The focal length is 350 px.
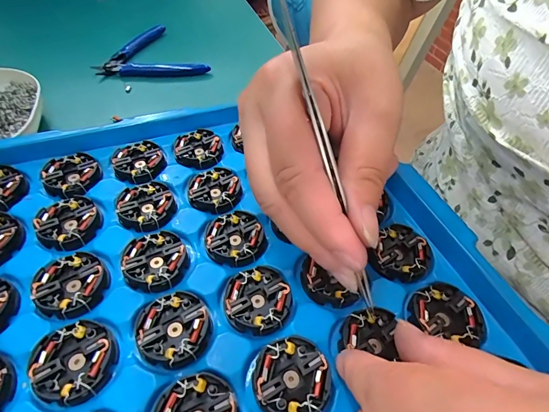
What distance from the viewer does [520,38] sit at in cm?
14.1

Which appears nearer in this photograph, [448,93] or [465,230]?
[465,230]

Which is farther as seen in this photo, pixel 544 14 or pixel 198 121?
pixel 198 121

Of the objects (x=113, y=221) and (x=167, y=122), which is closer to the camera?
(x=113, y=221)

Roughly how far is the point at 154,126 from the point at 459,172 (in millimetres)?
201

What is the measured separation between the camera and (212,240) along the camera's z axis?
184 mm

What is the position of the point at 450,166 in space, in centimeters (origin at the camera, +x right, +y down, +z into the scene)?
(11.8, -2.7, 23.5)

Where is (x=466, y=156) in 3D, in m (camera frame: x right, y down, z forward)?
(0.119, -0.031, 0.218)

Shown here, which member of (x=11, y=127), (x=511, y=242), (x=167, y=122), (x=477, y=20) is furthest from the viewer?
(x=11, y=127)

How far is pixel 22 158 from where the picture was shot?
215mm

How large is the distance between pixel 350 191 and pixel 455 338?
85mm

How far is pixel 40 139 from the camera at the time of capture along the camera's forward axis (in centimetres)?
21.5

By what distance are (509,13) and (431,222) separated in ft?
0.326

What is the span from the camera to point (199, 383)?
0.140 meters

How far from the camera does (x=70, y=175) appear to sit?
216 millimetres

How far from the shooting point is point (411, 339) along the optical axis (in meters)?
0.138

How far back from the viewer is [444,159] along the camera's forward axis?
9.73 inches

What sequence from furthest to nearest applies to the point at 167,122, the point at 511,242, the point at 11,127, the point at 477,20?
the point at 11,127 > the point at 167,122 > the point at 511,242 > the point at 477,20

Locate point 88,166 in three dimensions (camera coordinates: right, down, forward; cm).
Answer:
(-11.4, -2.4, 21.4)

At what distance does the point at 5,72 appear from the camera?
0.324 metres

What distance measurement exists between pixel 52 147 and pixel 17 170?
2.4 centimetres

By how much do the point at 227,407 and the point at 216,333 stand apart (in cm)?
3.1
